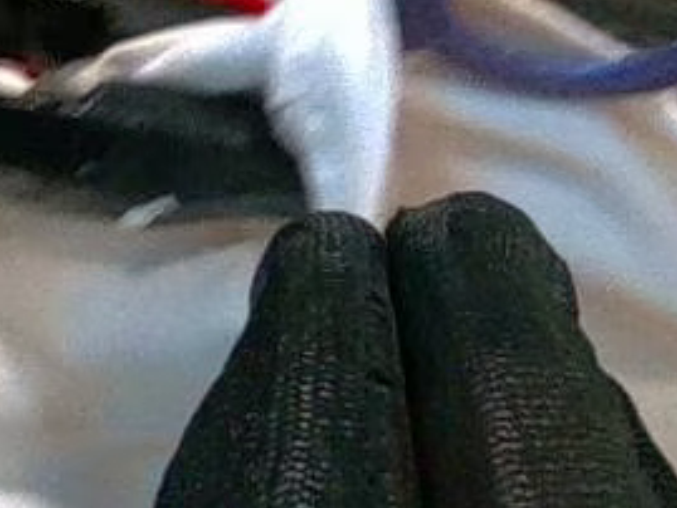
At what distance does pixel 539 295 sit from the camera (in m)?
0.074

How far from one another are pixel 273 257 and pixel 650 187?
0.222 ft

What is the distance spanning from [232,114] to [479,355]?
0.067 metres

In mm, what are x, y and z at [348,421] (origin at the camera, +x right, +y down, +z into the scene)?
(1, 10, 64)

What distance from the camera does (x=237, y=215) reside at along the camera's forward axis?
0.132m

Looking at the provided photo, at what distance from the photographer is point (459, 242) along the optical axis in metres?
0.081

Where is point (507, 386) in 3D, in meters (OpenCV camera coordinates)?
(0.011, 0.008, 0.065)

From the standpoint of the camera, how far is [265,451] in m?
0.062

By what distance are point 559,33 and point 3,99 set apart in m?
0.071

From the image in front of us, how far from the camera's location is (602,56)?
0.123m

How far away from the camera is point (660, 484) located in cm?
6.3

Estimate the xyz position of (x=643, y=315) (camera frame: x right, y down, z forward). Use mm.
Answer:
(41, 8, 141)

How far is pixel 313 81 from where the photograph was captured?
4.49 inches

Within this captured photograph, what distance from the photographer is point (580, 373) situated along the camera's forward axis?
6.6cm

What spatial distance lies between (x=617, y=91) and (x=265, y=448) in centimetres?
7.7

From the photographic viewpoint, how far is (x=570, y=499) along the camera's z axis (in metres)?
0.058
